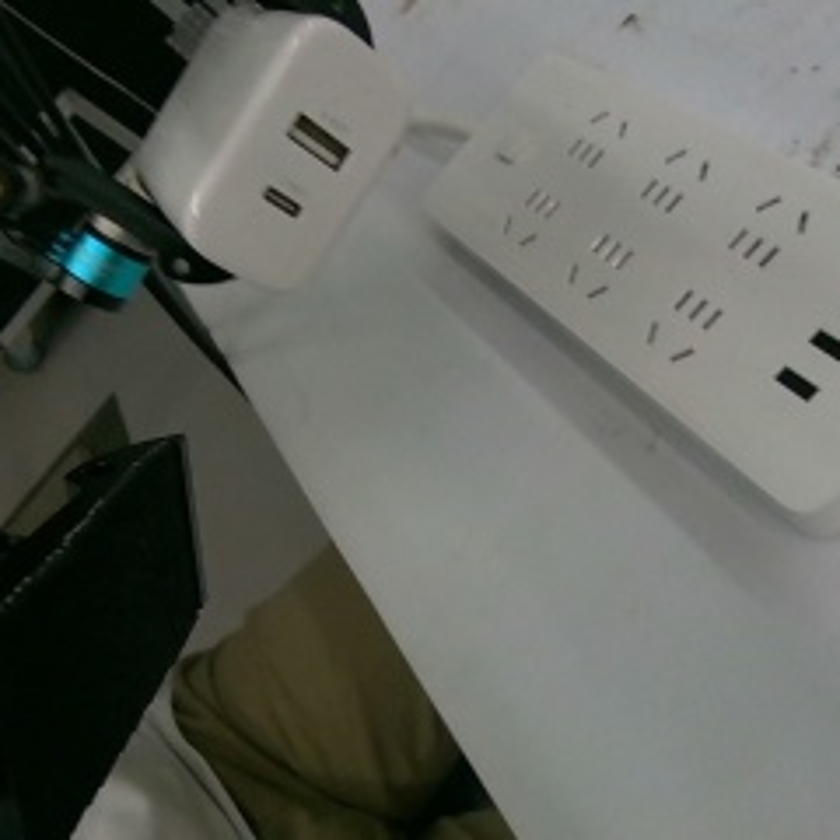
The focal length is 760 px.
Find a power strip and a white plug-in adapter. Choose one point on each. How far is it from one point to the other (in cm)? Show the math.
Power strip: at (799, 316), depth ≈ 22.1 cm
White plug-in adapter: at (281, 124), depth ≈ 13.1 cm
Difference in the image plane ≈ 13.2 cm
Depth difference = 22.1 - 13.1 = 9.0 cm
Straight-line distance = √(difference in the image plane² + depth difference²) = √(13.2² + 9.0²) = 16.0 cm
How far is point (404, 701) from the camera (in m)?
0.469
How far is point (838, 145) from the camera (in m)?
0.265
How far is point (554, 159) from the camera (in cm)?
29.8
